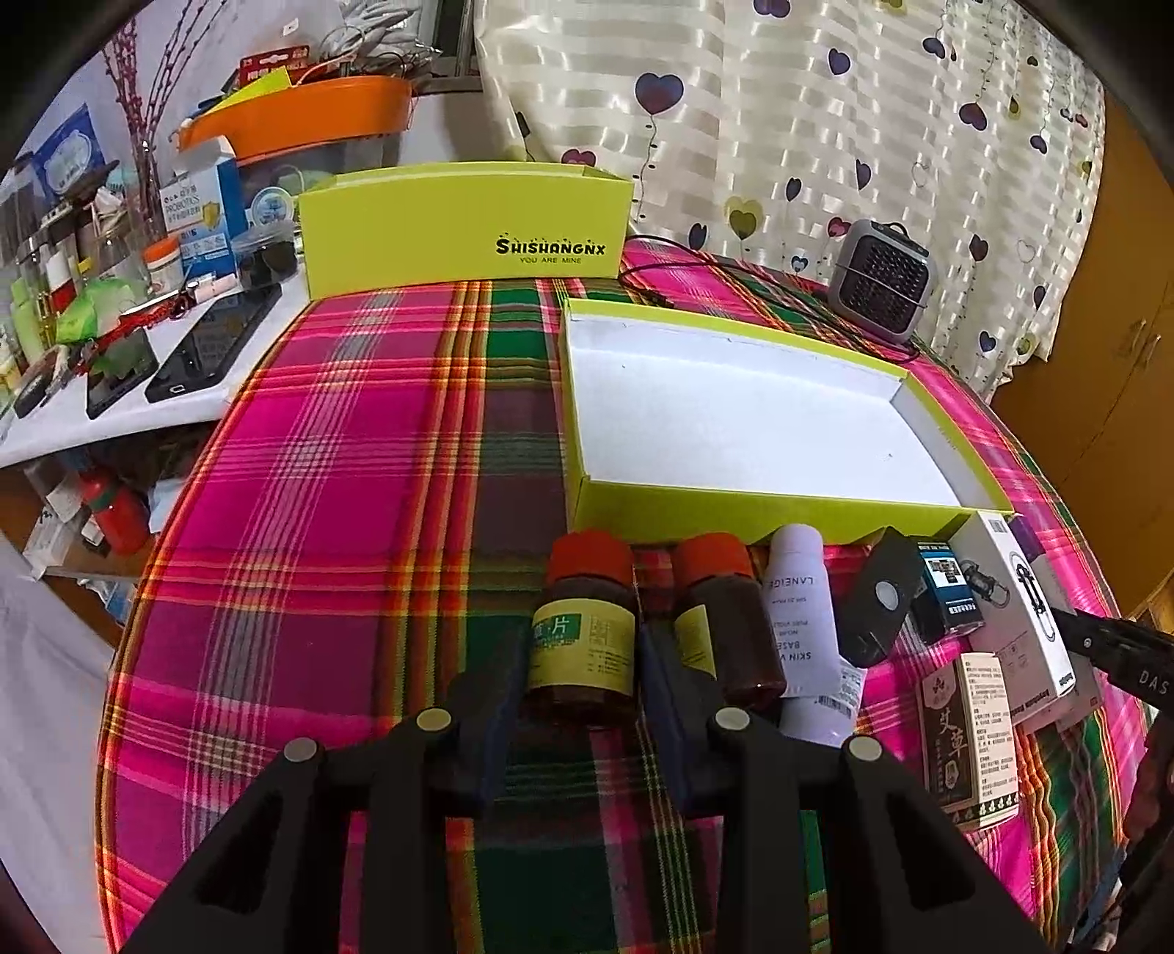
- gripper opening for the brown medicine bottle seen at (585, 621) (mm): 28
